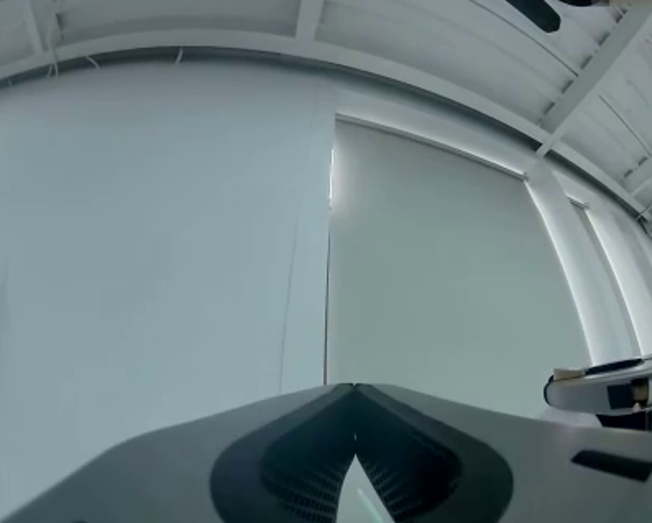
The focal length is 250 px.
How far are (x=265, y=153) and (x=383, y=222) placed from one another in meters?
0.544

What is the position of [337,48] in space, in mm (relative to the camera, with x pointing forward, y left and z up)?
(1126, -27, 1179)

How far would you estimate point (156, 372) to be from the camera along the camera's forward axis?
18.83 inches

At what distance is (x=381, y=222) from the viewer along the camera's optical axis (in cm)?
102.0

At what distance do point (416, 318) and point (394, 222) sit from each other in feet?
1.403

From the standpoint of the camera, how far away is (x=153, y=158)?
30.40 inches

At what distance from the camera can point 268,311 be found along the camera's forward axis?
0.589 meters

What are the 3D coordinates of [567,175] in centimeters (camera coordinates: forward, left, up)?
(152.8, -212.6, 79.3)

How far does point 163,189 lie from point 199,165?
0.148 metres

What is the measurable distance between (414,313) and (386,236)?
33.7cm

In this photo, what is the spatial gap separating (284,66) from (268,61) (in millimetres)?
126

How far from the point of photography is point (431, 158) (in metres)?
1.363

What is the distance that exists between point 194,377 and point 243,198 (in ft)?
1.670

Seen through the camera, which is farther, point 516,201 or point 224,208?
point 516,201

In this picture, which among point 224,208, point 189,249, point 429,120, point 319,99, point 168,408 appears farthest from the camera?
point 429,120

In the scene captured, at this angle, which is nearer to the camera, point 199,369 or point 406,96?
point 199,369

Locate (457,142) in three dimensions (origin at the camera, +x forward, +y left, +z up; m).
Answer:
(1.432, -0.871, 0.820)

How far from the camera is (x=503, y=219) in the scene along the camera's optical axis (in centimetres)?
122.8

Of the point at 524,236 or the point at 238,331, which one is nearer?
the point at 238,331

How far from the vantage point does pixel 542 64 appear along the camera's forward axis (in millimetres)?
1067

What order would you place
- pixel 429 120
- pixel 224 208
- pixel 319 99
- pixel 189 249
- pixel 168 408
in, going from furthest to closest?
pixel 429 120
pixel 319 99
pixel 224 208
pixel 189 249
pixel 168 408

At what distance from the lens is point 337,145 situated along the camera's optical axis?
1232 millimetres

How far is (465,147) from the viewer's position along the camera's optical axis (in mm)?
1448
